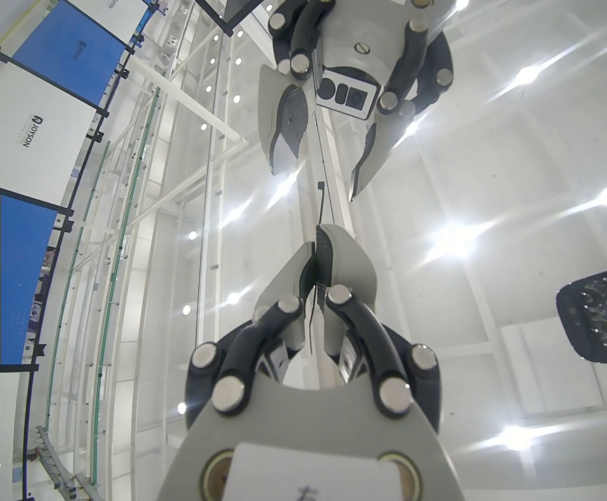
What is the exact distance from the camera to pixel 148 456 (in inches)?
143.96

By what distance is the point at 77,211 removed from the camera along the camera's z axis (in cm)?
428.6

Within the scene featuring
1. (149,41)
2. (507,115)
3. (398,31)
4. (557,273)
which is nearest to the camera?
(398,31)

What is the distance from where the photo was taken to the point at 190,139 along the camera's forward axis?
17.242ft

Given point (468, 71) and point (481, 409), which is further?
point (468, 71)

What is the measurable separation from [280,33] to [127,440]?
6.138 m

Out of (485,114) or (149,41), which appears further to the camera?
(149,41)

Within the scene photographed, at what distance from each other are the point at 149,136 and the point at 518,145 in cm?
666.7

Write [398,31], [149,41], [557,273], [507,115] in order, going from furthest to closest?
1. [149,41]
2. [507,115]
3. [557,273]
4. [398,31]

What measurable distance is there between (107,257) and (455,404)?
264.93 inches

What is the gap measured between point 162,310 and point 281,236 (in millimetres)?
2959

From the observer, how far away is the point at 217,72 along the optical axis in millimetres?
5311

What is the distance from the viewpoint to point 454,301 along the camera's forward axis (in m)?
3.176

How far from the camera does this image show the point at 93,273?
4481mm

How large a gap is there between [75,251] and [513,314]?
25.819 ft

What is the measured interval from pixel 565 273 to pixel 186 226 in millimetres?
6437

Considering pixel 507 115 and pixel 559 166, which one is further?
pixel 507 115

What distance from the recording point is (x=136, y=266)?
4.526m

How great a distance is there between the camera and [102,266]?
14.713 feet

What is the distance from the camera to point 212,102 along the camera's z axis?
17.362 feet

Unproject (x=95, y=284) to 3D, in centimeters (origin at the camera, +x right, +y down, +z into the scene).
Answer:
(-461.9, 90.7, 439.8)

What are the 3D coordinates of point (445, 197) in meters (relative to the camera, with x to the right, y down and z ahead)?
(1.994, -0.679, 3.474)

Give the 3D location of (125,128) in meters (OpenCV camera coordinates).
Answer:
(-4.081, -2.442, 4.532)
